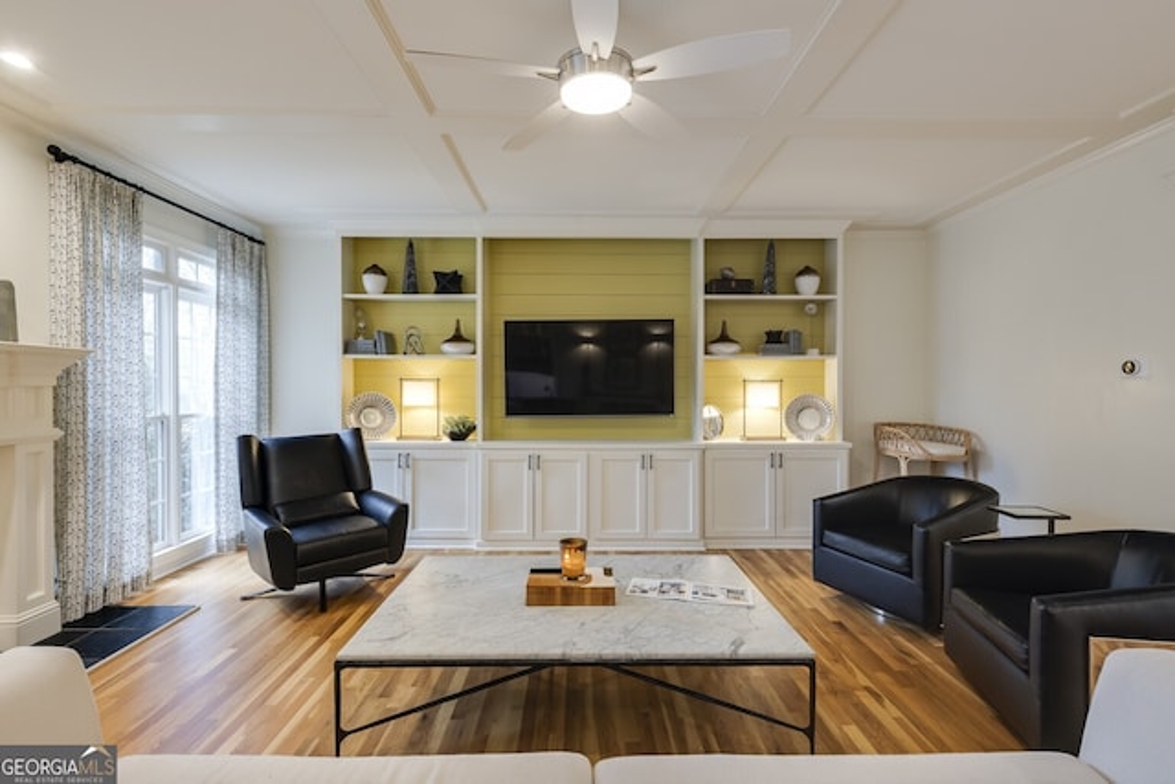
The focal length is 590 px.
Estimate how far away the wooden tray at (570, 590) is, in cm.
239.6
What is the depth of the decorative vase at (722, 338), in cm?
481.6
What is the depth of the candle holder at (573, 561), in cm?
253.5
